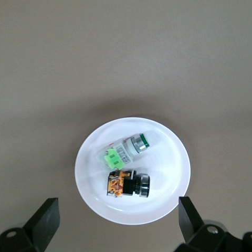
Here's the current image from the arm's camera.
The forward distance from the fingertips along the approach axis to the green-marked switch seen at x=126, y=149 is 147 mm.
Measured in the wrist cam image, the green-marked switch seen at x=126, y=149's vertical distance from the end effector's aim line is 8 mm up.
